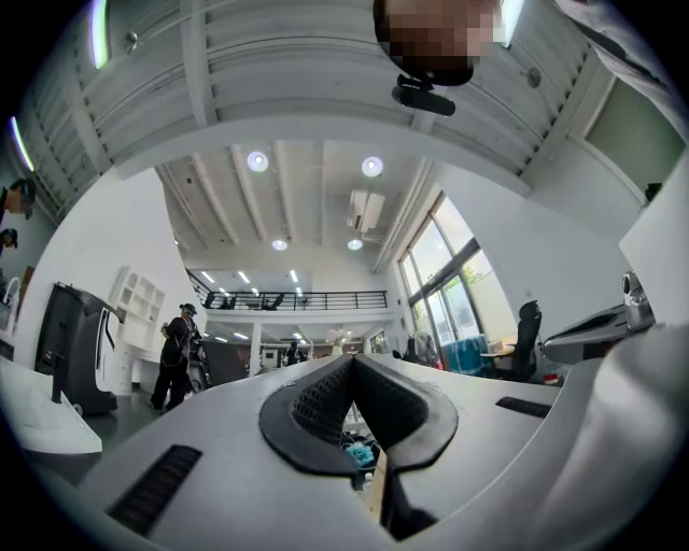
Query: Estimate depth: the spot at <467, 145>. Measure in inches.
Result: 47.1 in
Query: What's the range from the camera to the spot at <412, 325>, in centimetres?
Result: 497.6 cm
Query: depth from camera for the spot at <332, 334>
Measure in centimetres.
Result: 108.2 cm
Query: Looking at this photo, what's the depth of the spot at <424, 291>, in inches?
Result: 176.5 in
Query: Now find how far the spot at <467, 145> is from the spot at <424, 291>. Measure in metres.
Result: 3.879 m
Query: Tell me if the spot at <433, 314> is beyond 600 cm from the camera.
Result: nope
